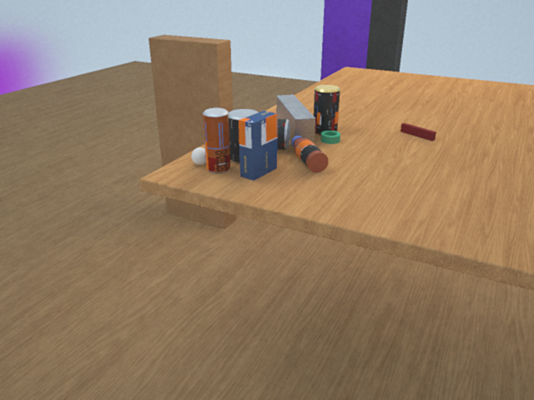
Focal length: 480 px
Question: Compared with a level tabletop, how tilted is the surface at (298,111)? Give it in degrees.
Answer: 0

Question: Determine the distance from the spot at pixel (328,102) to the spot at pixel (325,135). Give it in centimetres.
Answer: 9

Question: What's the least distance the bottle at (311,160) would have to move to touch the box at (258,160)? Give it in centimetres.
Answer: 6

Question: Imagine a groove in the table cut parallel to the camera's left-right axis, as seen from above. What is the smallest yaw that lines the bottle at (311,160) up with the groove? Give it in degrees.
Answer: 74

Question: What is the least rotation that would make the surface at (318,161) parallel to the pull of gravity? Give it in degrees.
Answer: 0

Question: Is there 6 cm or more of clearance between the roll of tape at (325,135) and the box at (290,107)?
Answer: no

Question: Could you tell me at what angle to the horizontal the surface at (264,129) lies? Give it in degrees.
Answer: 90

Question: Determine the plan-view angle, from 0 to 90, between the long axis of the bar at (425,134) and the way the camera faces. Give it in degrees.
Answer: 40

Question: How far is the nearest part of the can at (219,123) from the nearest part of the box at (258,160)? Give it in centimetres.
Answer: 4

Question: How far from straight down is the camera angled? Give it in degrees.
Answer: 63

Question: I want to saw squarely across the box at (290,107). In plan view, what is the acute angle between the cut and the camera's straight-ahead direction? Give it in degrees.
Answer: 79

